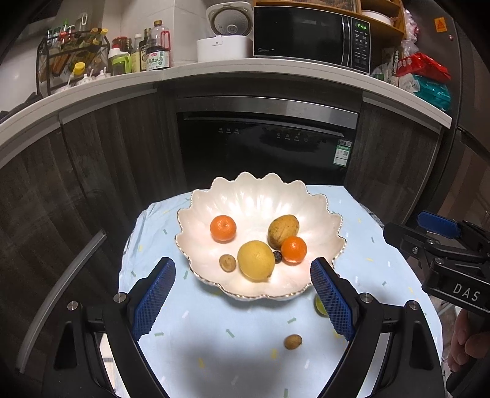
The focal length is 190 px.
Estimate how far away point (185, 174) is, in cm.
73.8
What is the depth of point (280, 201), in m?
0.404
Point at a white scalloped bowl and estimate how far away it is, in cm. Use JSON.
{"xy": [260, 199], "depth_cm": 41.1}
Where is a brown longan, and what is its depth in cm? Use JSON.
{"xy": [293, 341], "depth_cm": 19.2}
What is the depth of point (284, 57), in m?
0.508
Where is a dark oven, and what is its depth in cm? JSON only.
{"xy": [266, 144], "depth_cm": 56.0}
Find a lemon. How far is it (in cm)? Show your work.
Pixel: (256, 261)
Edge pixels: (238, 263), (275, 259)
Size in pixels = sqrt((275 - 238)^2 + (263 - 259)^2) = 37 px
Real size ≈ 5.4 cm
Depth = focal length * real size / size in pixels = 190 * 5.4 / 37 = 27.7 cm
